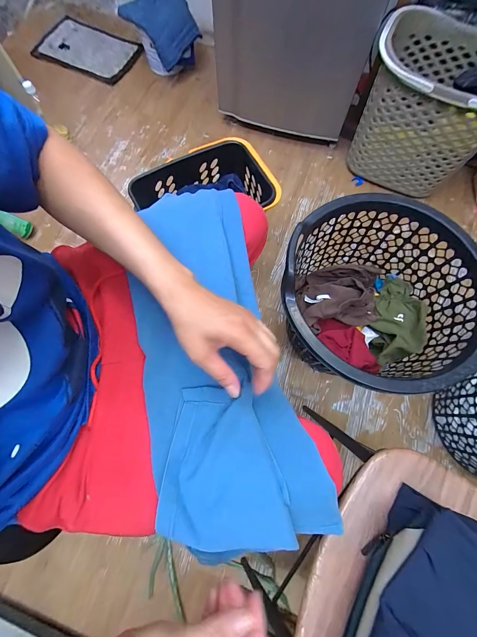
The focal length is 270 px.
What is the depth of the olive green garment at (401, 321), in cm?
75.5
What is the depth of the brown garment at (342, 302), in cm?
74.6
